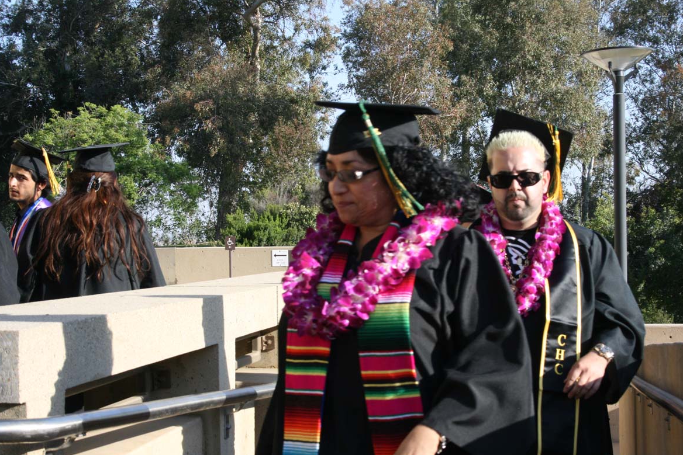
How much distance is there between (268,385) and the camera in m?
3.29

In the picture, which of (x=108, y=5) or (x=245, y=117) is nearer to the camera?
(x=245, y=117)

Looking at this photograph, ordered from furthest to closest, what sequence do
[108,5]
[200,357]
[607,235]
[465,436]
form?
1. [108,5]
2. [607,235]
3. [200,357]
4. [465,436]

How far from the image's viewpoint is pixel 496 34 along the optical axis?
30088 mm

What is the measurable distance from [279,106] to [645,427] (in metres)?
25.9

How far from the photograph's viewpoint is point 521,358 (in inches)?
76.1

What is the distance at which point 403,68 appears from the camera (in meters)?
28.5

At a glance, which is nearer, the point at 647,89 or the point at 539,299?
the point at 539,299

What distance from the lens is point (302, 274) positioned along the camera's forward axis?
2287 millimetres

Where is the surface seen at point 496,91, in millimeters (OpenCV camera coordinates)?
(6202, -5441, 30383)

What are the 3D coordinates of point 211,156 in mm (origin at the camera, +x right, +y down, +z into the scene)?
(-4941, -2721, 28921)

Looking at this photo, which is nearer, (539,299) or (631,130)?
(539,299)

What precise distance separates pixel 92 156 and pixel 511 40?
27.2 meters

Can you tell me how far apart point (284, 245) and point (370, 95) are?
353 inches

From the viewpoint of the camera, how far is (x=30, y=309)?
10.1 feet

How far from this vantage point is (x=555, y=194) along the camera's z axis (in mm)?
3186

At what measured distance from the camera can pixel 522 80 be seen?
30.0m

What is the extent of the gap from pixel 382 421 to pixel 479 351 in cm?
31

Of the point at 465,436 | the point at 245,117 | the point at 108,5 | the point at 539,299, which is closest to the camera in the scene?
the point at 465,436

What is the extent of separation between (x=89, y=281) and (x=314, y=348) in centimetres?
296

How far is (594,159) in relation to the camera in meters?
37.1

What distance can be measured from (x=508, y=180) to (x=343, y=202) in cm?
104

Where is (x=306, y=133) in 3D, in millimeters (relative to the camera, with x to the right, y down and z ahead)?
(-1428, -3801, 30602)
